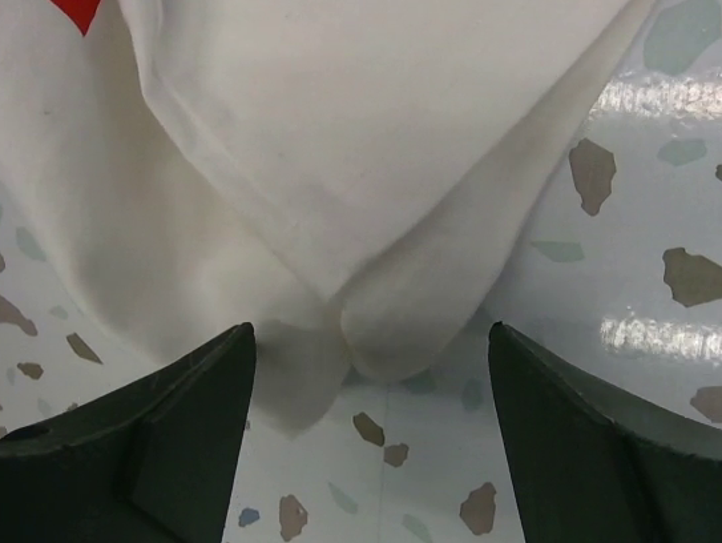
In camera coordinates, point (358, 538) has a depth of 19.2 centimetres.
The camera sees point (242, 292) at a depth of 16.9 centimetres.
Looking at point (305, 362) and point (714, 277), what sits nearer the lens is point (714, 277).
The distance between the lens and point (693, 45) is 13.2 centimetres.
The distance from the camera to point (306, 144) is 15.6 centimetres.
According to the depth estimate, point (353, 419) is 18.2 centimetres from the camera.
